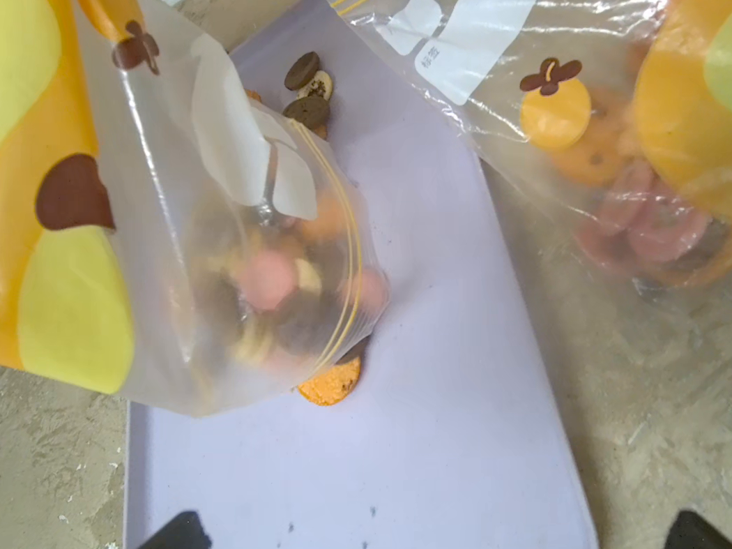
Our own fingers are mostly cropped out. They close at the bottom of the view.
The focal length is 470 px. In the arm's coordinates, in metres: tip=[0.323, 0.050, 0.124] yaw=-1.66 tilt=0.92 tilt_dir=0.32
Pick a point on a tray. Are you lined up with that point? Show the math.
Tray: at (397, 513)
Spot straight below the gripper: (562, 503)
Error right in the image ≈ -0.077 m
Error up in the image ≈ -0.007 m
Image right, in the arm's axes = (cos(yaw), sin(yaw)) = (cos(-1.66), sin(-1.66)) = (-0.089, -0.996)
Image up, in the arm's axes = (-sin(yaw), cos(yaw)) = (0.996, -0.089)
Move = error right × image right + error up × image up = -0.077 × (-0.089, -0.996) + (-0.007) × (0.996, -0.089) = (0.000, 0.077) m
Target = tip + move = (0.323, 0.050) + (0.000, 0.077) = (0.323, 0.127) m
Distance to move = √(0.000² + 0.077²) = 0.077 m
Lined up (within 0.02 m)? 0.077 ≥ 0.02, so no
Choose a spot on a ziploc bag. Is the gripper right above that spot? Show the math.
Ziploc bag: at (43, 201)
Spot straight below the gripper: (562, 503)
Error right in the image ≈ -0.077 m
Error up in the image ≈ 0.065 m
Image right, in the arm's axes = (cos(yaw), sin(yaw)) = (cos(-1.66), sin(-1.66)) = (-0.089, -0.996)
Image up, in the arm's axes = (-sin(yaw), cos(yaw)) = (0.996, -0.089)
Move = error right × image right + error up × image up = -0.077 × (-0.089, -0.996) + 0.065 × (0.996, -0.089) = (0.072, 0.071) m
Target = tip + move = (0.323, 0.050) + (0.072, 0.071) = (0.395, 0.121) m
Distance to move = √(0.072² + 0.071²) = 0.101 m
Lined up (within 0.02 m)? 0.101 ≥ 0.02, so no
